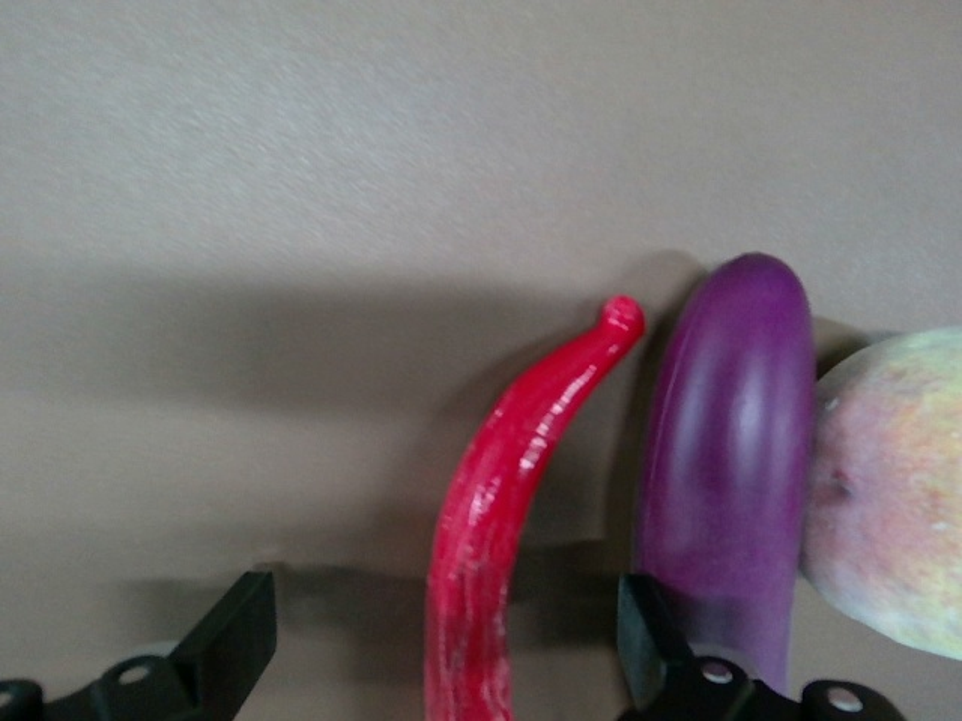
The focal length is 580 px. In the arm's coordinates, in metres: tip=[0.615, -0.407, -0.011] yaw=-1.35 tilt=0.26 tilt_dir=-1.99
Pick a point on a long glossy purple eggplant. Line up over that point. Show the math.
Long glossy purple eggplant: pixel (732, 409)
Going straight down, the gripper lands at: (449, 587)
Error right in the image ≈ 0.057 m
Error up in the image ≈ 0.060 m
Image right, in the arm's axes = (cos(yaw), sin(yaw)) = (cos(-1.35), sin(-1.35)) = (0.219, -0.976)
Image up, in the arm's axes = (-sin(yaw), cos(yaw)) = (0.976, 0.219)
Move = error right × image right + error up × image up = 0.057 × (0.219, -0.976) + 0.060 × (0.976, 0.219) = (0.071, -0.042) m
Goal = tip + move = (0.615, -0.407) + (0.071, -0.042) = (0.686, -0.449) m
Length of the move = √(0.071² + (-0.042)²) = 0.082 m
Lined up already (within 0.02 m)? 0.082 ≥ 0.02, so no
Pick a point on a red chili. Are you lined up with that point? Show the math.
Red chili: pixel (505, 458)
Going straight down, the gripper lands at: (449, 587)
Error right in the image ≈ 0.011 m
Error up in the image ≈ 0.046 m
Image right, in the arm's axes = (cos(yaw), sin(yaw)) = (cos(-1.35), sin(-1.35)) = (0.219, -0.976)
Image up, in the arm's axes = (-sin(yaw), cos(yaw)) = (0.976, 0.219)
Move = error right × image right + error up × image up = 0.011 × (0.219, -0.976) + 0.046 × (0.976, 0.219) = (0.047, -0.001) m
Goal = tip + move = (0.615, -0.407) + (0.047, -0.001) = (0.662, -0.408) m
Length of the move = √(0.047² + (-0.001)²) = 0.047 m
Lined up (within 0.02 m)? 0.047 ≥ 0.02, so no
